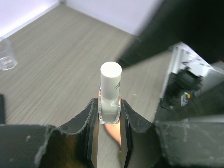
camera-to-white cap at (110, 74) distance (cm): 9.5
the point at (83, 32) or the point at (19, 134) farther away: point at (83, 32)
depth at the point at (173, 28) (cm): 11.3
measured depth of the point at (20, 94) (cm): 46.4
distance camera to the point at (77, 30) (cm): 69.2
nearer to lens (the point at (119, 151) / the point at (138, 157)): point at (138, 157)
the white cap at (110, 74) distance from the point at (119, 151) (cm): 38.7
